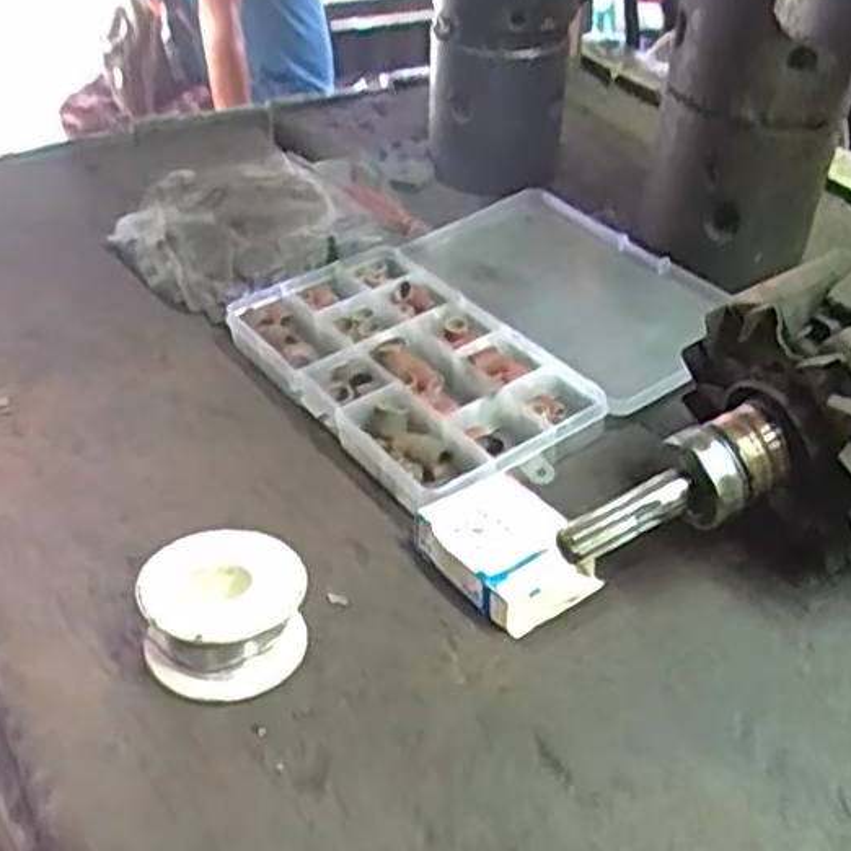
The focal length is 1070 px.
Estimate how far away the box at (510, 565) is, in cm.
39.6
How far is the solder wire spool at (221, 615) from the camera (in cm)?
36.0
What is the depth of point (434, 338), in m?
0.489
